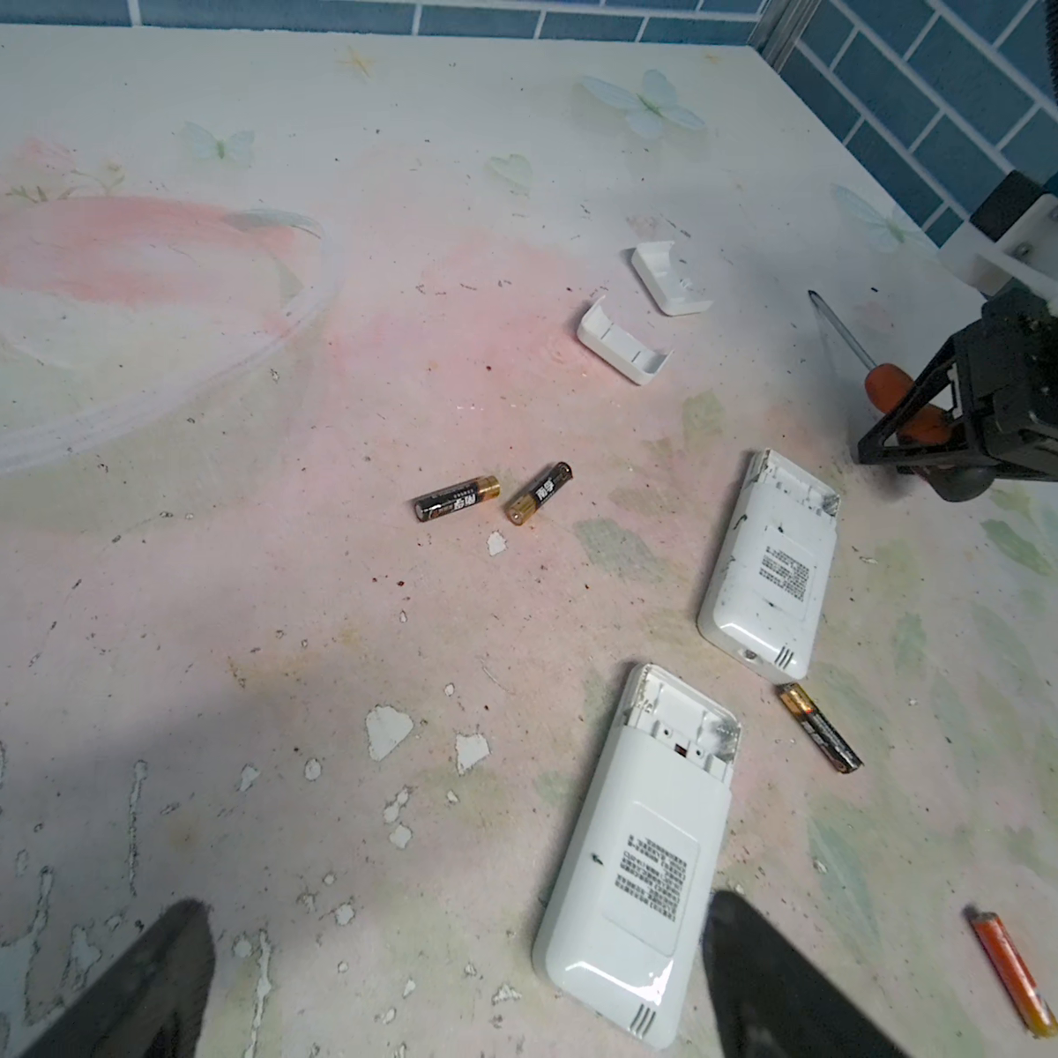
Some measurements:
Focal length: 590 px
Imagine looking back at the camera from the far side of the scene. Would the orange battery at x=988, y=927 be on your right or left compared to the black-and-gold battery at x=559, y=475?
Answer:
left
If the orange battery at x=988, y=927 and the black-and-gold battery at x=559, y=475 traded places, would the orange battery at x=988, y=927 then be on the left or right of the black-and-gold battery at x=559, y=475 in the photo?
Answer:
left
